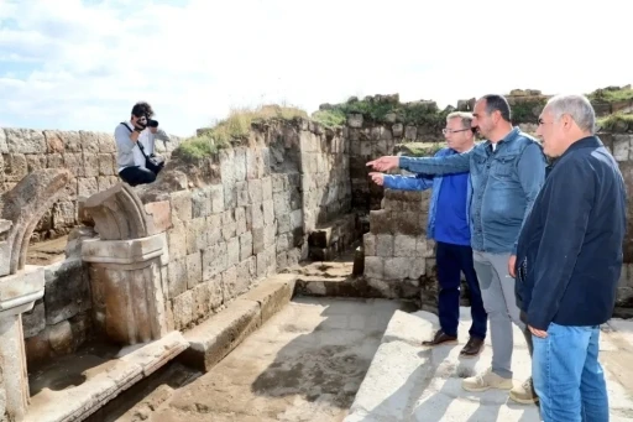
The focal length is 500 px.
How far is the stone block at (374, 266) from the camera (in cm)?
675.4
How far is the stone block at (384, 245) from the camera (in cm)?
669.1
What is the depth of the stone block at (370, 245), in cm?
672.7
